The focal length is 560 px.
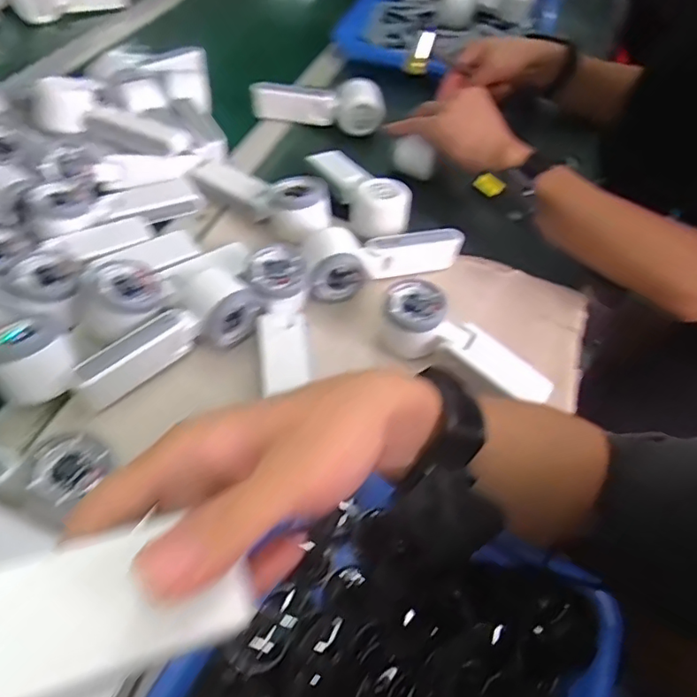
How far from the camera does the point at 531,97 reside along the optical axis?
0.816 metres

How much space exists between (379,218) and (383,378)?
36.2 cm

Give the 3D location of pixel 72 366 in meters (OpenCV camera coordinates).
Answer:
(-0.213, 0.014, 0.435)

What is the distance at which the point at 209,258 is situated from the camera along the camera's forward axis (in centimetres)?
52.0

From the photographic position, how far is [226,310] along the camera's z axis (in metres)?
0.498

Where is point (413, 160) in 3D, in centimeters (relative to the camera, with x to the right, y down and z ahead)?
(7.8, -22.6, 67.8)

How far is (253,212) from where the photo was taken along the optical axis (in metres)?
0.612

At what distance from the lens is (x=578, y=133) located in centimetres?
82.6

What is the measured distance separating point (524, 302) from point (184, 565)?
497mm

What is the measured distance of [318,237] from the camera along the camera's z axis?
0.562 metres

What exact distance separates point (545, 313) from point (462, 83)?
1.045 feet

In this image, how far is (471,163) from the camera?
638 mm

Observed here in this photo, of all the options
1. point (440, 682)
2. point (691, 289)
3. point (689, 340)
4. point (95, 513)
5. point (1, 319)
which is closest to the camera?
point (95, 513)

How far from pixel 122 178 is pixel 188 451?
51.7 centimetres

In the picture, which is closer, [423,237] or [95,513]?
[95,513]

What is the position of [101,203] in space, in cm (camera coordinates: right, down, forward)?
(-25.3, -14.8, 57.6)

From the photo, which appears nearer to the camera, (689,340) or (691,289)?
(691,289)

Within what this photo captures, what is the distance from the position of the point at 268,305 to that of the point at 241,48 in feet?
4.579

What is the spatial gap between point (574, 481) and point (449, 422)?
0.130 m

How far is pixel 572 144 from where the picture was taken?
0.844m

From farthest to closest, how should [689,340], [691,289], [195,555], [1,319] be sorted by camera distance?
[689,340]
[691,289]
[1,319]
[195,555]

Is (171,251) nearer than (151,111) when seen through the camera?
Yes

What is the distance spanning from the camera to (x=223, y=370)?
493 millimetres
